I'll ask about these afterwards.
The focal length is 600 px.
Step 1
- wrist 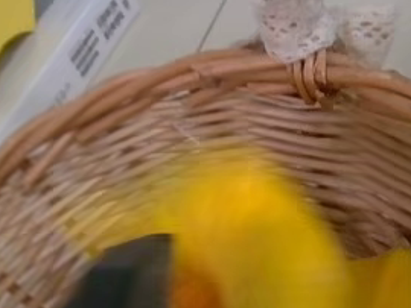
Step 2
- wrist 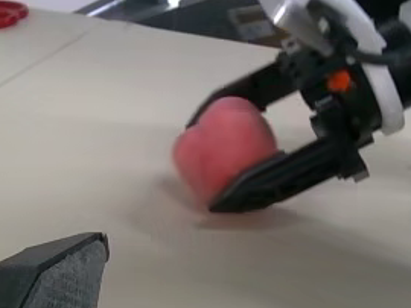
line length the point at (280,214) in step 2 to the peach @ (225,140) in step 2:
5.9 centimetres
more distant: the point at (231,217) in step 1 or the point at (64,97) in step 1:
The point at (64,97) in step 1
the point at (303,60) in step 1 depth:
17.4 centimetres
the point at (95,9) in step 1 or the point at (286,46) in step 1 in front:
The point at (286,46) in step 1
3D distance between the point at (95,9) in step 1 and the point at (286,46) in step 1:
23.5 centimetres
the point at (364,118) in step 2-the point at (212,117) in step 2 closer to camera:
The point at (364,118) in step 2
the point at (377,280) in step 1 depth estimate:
13.8 centimetres
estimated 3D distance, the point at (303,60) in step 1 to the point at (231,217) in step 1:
6.3 centimetres
